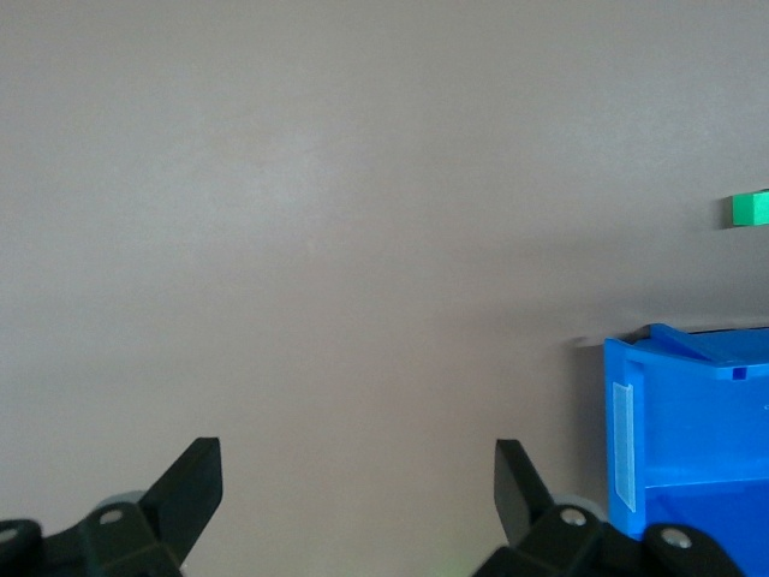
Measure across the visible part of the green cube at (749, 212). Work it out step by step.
True size ≈ 3.6 cm
Edge pixels: (749, 194), (749, 226)
Size in the image = 226 - 194 = 32 px
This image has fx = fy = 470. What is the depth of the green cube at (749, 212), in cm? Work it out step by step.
Distance = focal length × true size / size in the image = 470 × 3.6 / 32 = 52.9 cm
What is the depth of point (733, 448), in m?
0.593
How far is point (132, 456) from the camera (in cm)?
64.9
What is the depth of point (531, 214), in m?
0.556
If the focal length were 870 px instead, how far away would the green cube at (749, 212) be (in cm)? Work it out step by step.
Distance = focal length × true size / size in the image = 870 × 3.6 / 32 = 97.9 cm
